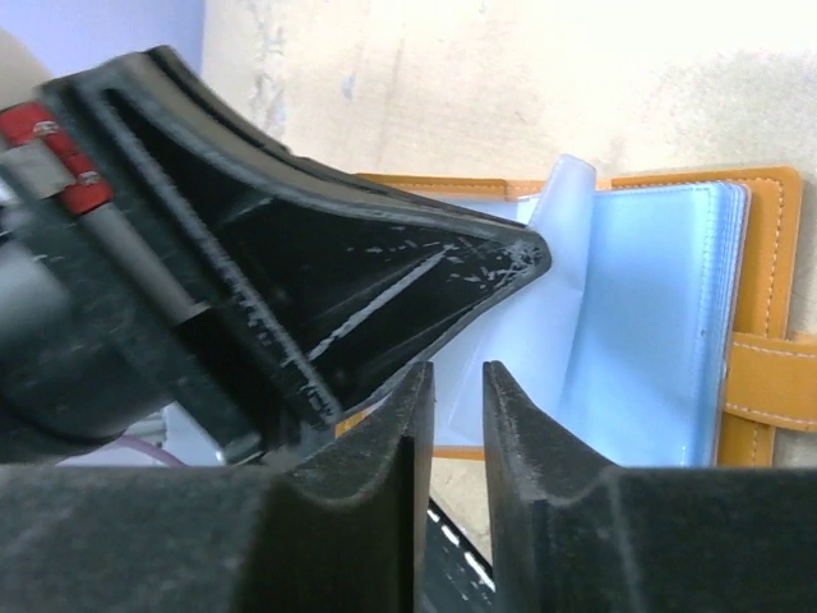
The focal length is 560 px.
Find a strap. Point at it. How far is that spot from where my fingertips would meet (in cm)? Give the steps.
Where the fingertips would meet: at (457, 372), depth ~ 15.0 cm
Strap: at (778, 369), depth ~ 13.5 cm
Ahead = object depth - fingertip depth = 13.5 - 15.0 = -1.5 cm
Right of the fingertips ~ 7.9 cm
Down from the fingertips ~ -0.2 cm
Straight-line distance = sqrt(ahead**2 + right**2 + down**2) = sqrt((-1.5)**2 + 7.9**2 + (-0.2)**2) = 8.0 cm
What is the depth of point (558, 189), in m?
0.174
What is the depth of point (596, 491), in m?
0.035
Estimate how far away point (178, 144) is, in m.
0.115
